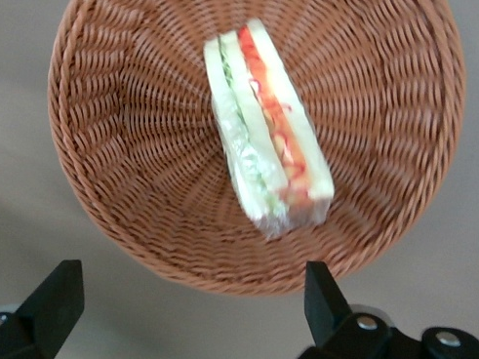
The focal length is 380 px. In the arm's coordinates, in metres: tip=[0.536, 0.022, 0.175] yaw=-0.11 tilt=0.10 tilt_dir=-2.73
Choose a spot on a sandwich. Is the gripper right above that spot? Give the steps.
Sandwich: at (266, 135)
Going straight down, the gripper lands at: (226, 166)
Offset right in the image ≈ 0.030 m
Offset up in the image ≈ 0.044 m
Image right, in the arm's axes = (cos(yaw), sin(yaw)) = (cos(-0.11), sin(-0.11)) = (0.994, -0.110)
Image up, in the arm's axes = (-sin(yaw), cos(yaw)) = (0.110, 0.994)
Move = offset right × image right + offset up × image up = 0.030 × (0.994, -0.110) + 0.044 × (0.110, 0.994) = (0.035, 0.040) m
New position = tip + move = (0.536, 0.022) + (0.035, 0.040) = (0.571, 0.062) m
Length of the move = √(0.035² + 0.040²) = 0.053 m
Lined up (within 0.02 m)? 0.053 ≥ 0.02, so no
